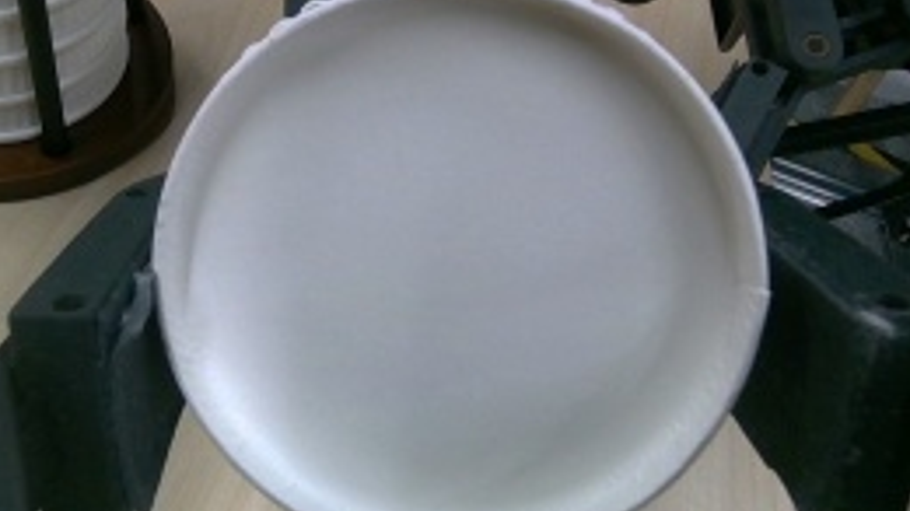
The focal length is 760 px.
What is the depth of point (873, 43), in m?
0.143
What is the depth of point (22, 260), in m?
0.211
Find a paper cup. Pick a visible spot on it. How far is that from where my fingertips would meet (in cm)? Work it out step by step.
Where the fingertips would meet: at (436, 222), depth ~ 11.4 cm
Paper cup: at (460, 260), depth ~ 7.7 cm
Forward = object depth - fingertip depth = 7.7 - 11.4 = -3.7 cm
Right of the fingertips ~ -0.1 cm
Down from the fingertips ~ 0.2 cm
Distance = sqrt(forward**2 + right**2 + down**2) = sqrt((-3.7)**2 + (-0.1)**2 + 0.2**2) = 3.7 cm
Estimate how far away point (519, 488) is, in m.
0.078
